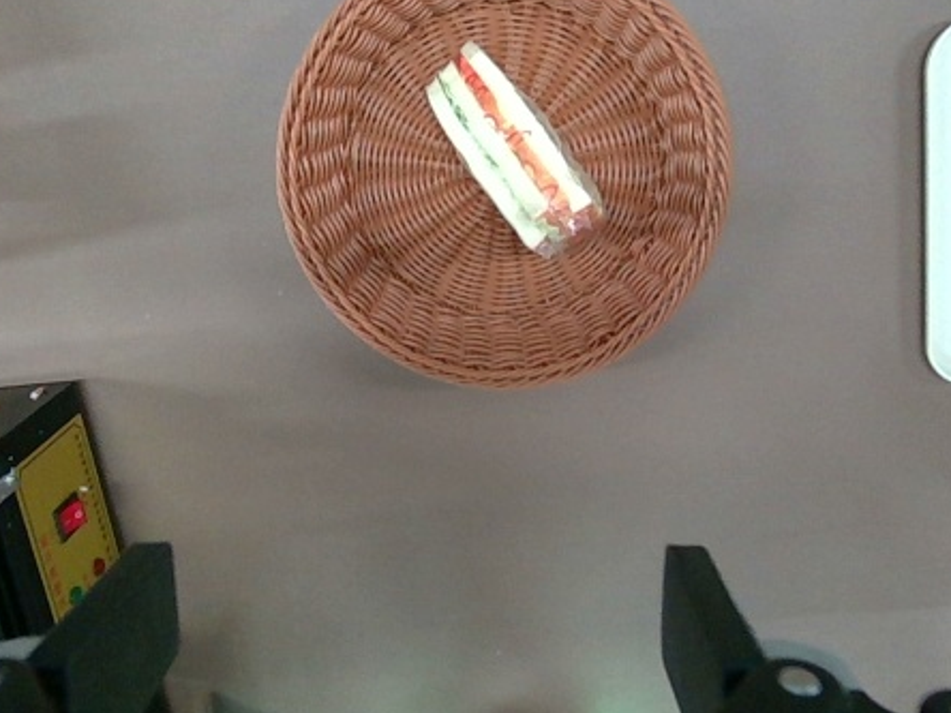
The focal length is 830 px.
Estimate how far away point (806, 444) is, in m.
0.642
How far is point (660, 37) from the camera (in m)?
0.512
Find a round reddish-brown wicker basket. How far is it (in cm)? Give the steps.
Position in the image: (358, 206)
Edges: (277, 160), (731, 160)
Apparent size = 731 - 277 = 454 px
Physical size ≈ 29.1 cm
Depth = focal length * physical size / apparent size = 830 * 29.1 / 454 = 53.2 cm
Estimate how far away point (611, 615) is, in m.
0.688
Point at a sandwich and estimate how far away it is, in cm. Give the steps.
Position in the image: (508, 150)
Edges: (473, 177), (547, 122)
Apparent size = sqrt((547 - 473)^2 + (177 - 122)^2) = 92 px
Physical size ≈ 5.4 cm
Depth = focal length * physical size / apparent size = 830 * 5.4 / 92 = 48.7 cm
